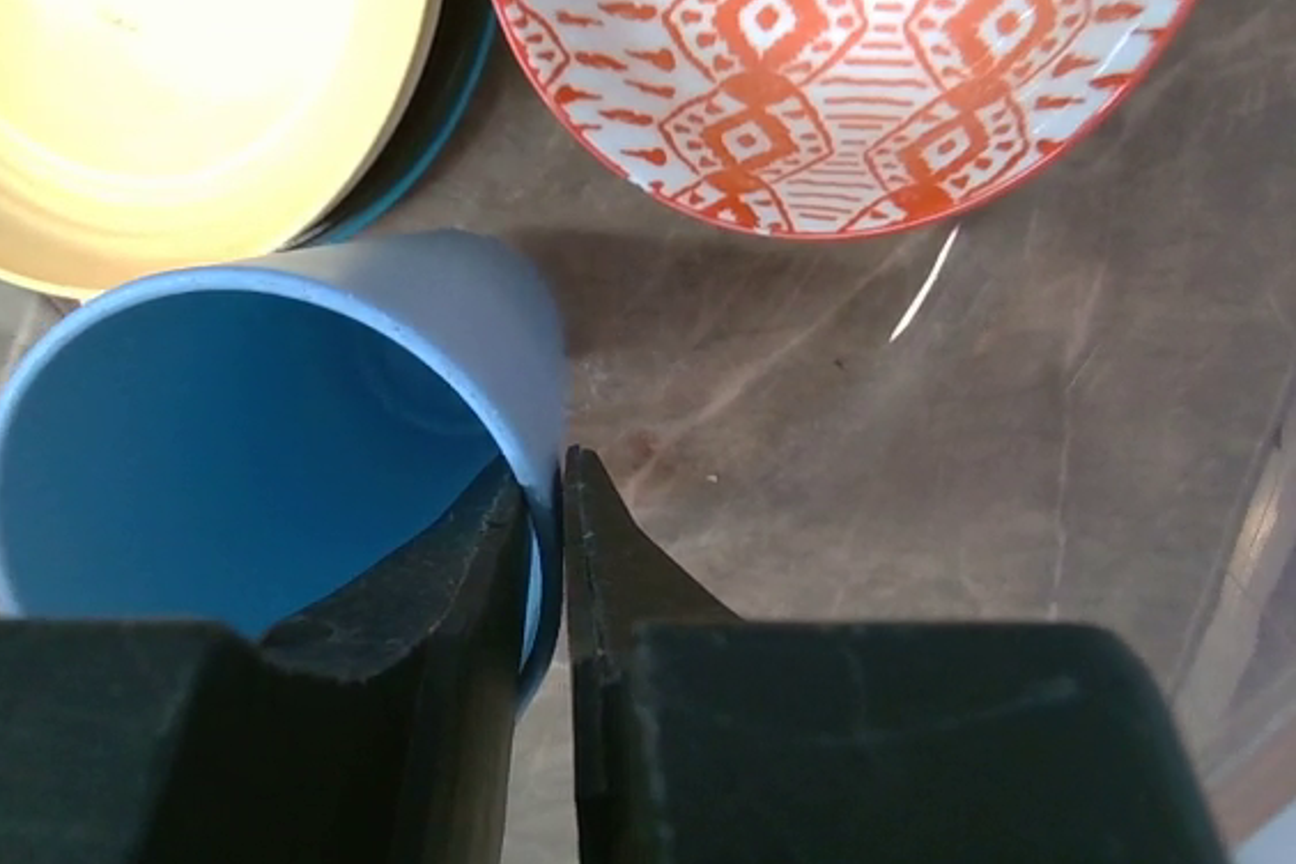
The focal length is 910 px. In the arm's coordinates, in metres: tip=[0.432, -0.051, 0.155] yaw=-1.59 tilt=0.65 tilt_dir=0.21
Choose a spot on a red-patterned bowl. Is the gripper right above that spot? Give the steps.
Red-patterned bowl: at (823, 24)
Where the gripper would land: (545, 470)
Gap right in the picture ~ 0.045 m
Gap up in the picture ~ 0.077 m
Picture right, in the arm's axes = (cos(yaw), sin(yaw)) = (cos(-1.59), sin(-1.59)) = (-0.019, -1.000)
Picture up, in the arm's axes = (-sin(yaw), cos(yaw)) = (1.000, -0.019)
Move = gap right * picture right + gap up * picture up = 0.045 * (-0.019, -1.000) + 0.077 * (1.000, -0.019) = (0.076, -0.046) m
Goal = tip + move = (0.432, -0.051) + (0.076, -0.046) = (0.508, -0.097) m
Length of the move = sqrt(0.076**2 + (-0.046)**2) = 0.089 m
Lined up (within 0.02 m)? 0.089 >= 0.02, so no
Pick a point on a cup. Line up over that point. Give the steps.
Cup: at (226, 437)
Where the gripper would land: (545, 470)
Gap right in the picture ~ -0.072 m
Gap up in the picture ~ -0.005 m (measured in the arm's xy plane; from this camera angle, the point appears above the landing spot)
Picture right, in the arm's axes = (cos(yaw), sin(yaw)) = (cos(-1.59), sin(-1.59)) = (-0.019, -1.000)
Picture up, in the arm's axes = (-sin(yaw), cos(yaw)) = (1.000, -0.019)
Move = gap right * picture right + gap up * picture up = -0.072 * (-0.019, -1.000) + (-0.005) * (1.000, -0.019) = (-0.004, 0.072) m
Goal = tip + move = (0.432, -0.051) + (-0.004, 0.072) = (0.428, 0.021) m
Length of the move = sqrt((-0.004)**2 + 0.072**2) = 0.072 m
Lined up already (within 0.02 m)? 0.072 >= 0.02, so no
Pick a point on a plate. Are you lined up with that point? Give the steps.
Plate: at (129, 40)
Where the gripper would land: (545, 470)
Gap right in the picture ~ -0.139 m
Gap up in the picture ~ 0.080 m
Picture right, in the arm's axes = (cos(yaw), sin(yaw)) = (cos(-1.59), sin(-1.59)) = (-0.019, -1.000)
Picture up, in the arm's axes = (-sin(yaw), cos(yaw)) = (1.000, -0.019)
Move = gap right * picture right + gap up * picture up = -0.139 * (-0.019, -1.000) + 0.080 * (1.000, -0.019) = (0.083, 0.137) m
Goal = tip + move = (0.432, -0.051) + (0.083, 0.137) = (0.515, 0.086) m
Length of the move = sqrt(0.083**2 + 0.137**2) = 0.160 m
Lined up (within 0.02 m)? 0.160 >= 0.02, so no
